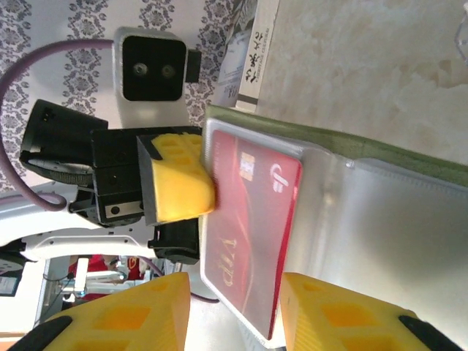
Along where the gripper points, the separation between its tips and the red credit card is 0.038 m.
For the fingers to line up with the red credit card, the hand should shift 0.006 m to the right.
